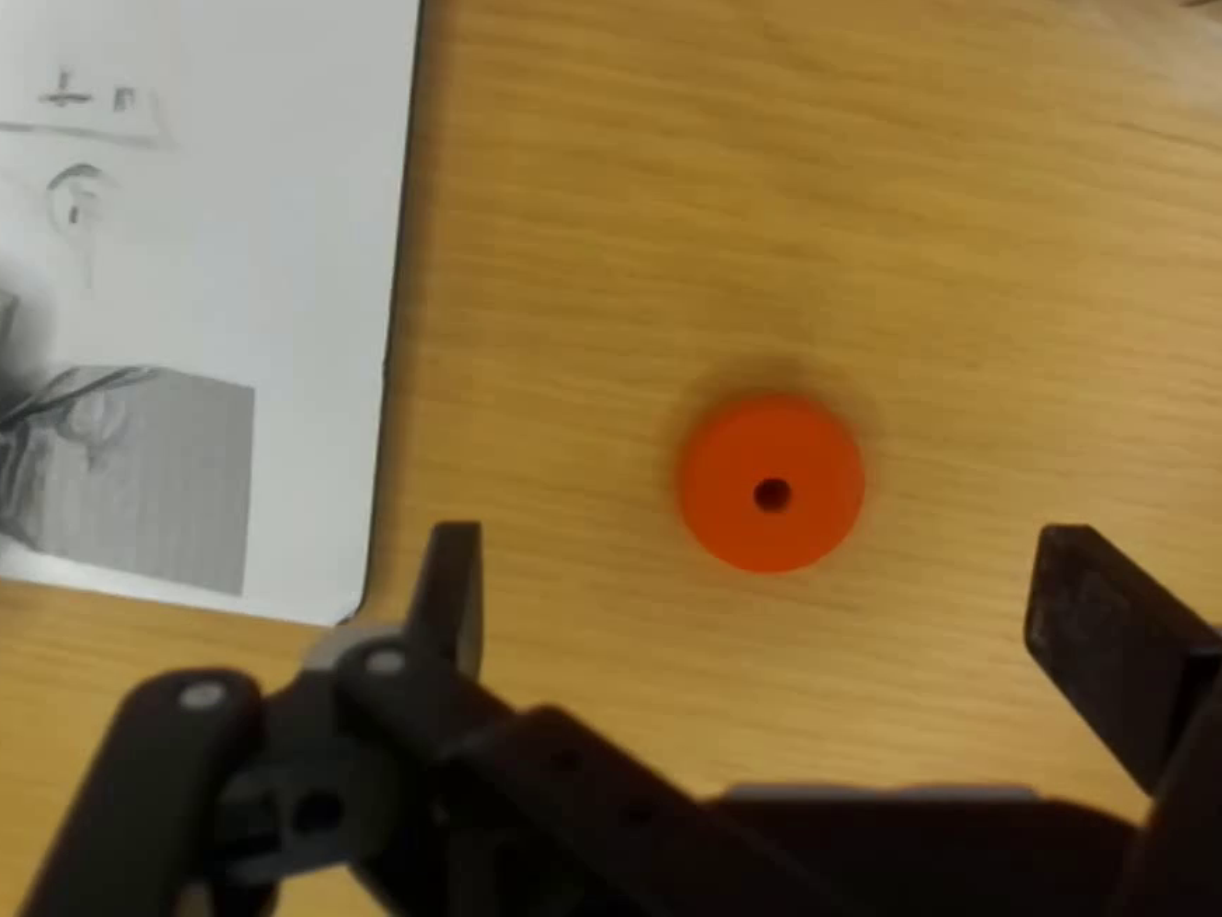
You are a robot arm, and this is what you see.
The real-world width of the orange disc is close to 0.037m.
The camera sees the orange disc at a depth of 0.201m.
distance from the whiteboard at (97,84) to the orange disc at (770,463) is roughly 0.145m
